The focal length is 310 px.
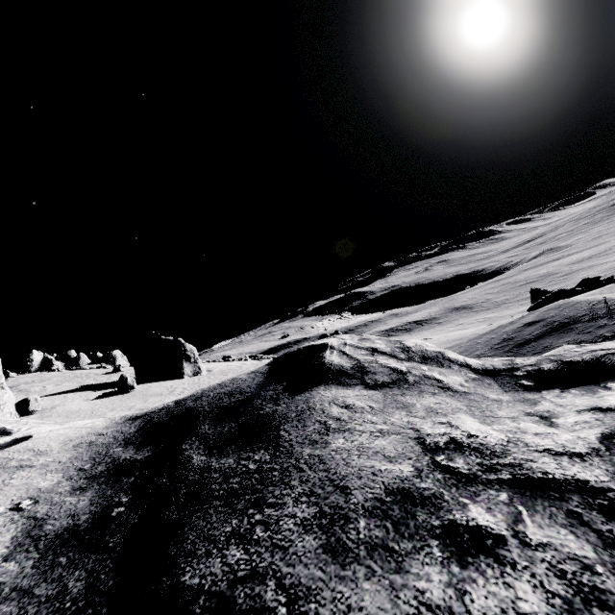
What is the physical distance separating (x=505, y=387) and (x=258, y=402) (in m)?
3.96

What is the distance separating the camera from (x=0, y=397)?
9375mm

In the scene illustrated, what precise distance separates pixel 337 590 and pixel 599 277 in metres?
19.0

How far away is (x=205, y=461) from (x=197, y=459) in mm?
162

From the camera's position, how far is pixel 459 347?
1048 centimetres

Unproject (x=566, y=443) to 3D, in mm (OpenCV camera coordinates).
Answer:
(2582, 1356, 3066)

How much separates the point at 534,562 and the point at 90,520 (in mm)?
4431

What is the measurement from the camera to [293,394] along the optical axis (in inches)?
185

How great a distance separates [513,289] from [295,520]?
243 feet

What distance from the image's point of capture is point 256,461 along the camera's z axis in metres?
3.50

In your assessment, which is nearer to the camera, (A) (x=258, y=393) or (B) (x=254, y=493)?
(B) (x=254, y=493)

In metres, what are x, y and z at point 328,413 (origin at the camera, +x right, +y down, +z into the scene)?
(0.27, 1.39, 4.02)

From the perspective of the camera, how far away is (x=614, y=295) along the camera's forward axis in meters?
7.53

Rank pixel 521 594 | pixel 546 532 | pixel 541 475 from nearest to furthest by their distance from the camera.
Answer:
pixel 521 594 → pixel 546 532 → pixel 541 475

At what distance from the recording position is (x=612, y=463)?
108 inches

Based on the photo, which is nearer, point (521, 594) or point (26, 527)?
point (521, 594)

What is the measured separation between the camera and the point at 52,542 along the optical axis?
3445 mm

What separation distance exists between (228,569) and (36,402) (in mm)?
11572

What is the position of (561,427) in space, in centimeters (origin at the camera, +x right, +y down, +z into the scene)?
(285, 134, 344)

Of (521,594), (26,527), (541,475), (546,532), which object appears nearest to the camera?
(521,594)

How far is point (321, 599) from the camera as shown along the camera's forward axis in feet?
6.79

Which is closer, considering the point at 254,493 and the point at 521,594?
the point at 521,594

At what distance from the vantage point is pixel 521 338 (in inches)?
319
